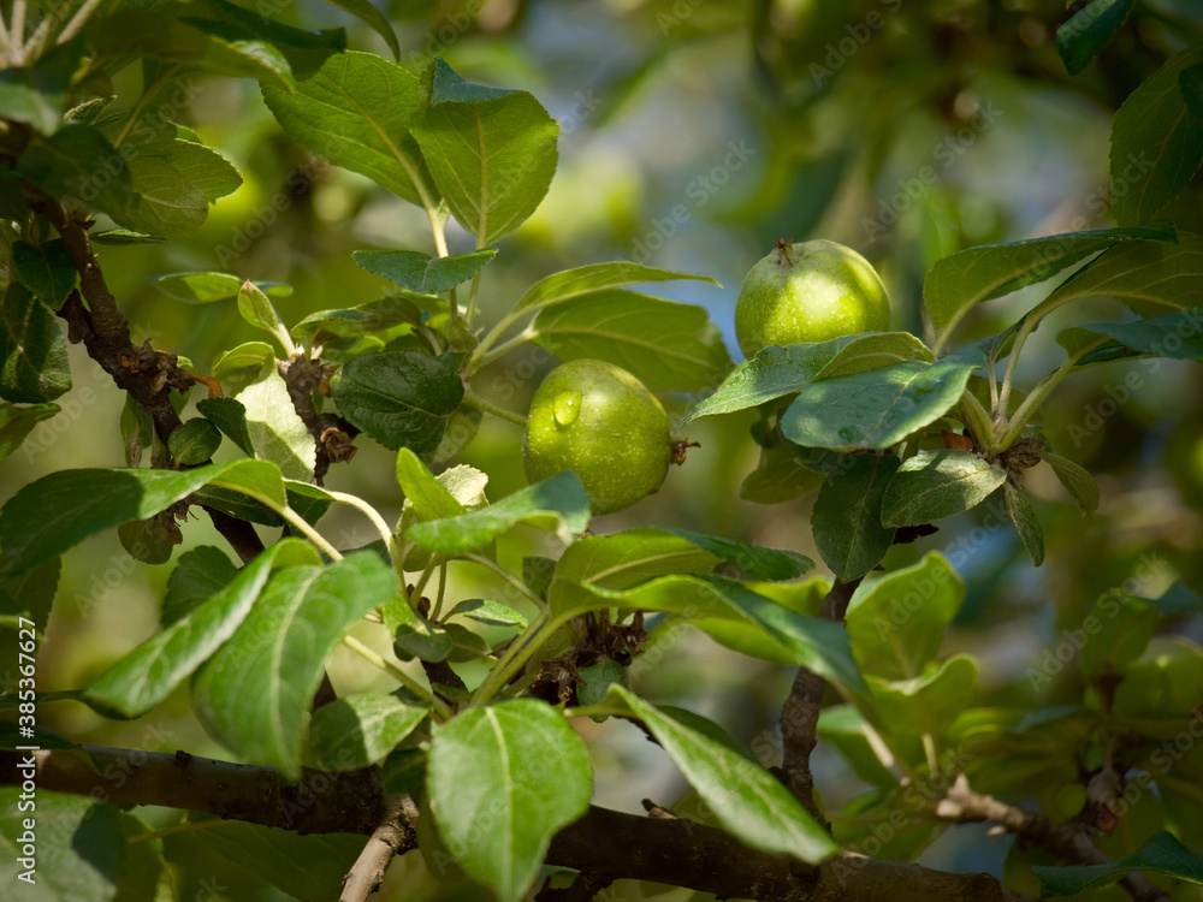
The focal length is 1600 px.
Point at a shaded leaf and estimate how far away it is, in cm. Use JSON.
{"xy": [189, 638], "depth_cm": 30.4}
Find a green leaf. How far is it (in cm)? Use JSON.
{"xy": [721, 605], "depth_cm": 32.7}
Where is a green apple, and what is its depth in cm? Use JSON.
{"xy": [809, 297], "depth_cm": 39.6}
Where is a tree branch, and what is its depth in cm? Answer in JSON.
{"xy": [128, 358], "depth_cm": 38.1}
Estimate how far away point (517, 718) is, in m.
0.32
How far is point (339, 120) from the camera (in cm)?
40.9
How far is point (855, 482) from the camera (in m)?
0.39
